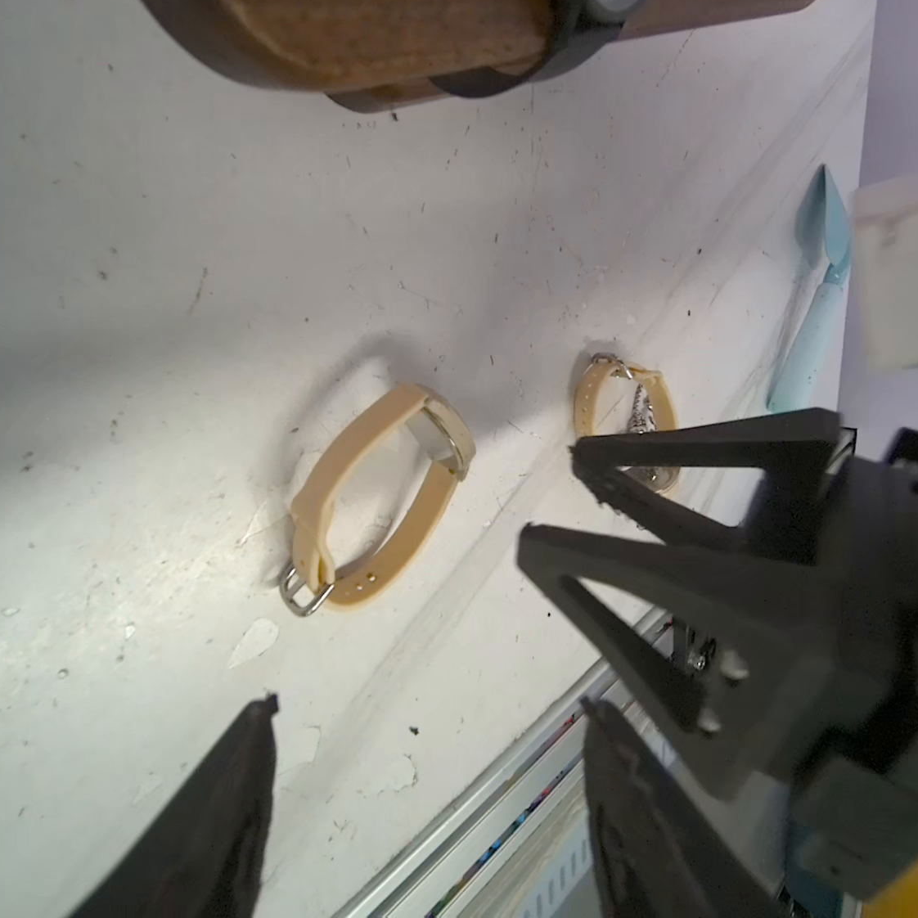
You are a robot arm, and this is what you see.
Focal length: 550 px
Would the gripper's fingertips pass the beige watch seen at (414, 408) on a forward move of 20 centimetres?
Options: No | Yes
Yes
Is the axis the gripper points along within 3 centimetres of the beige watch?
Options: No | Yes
Yes
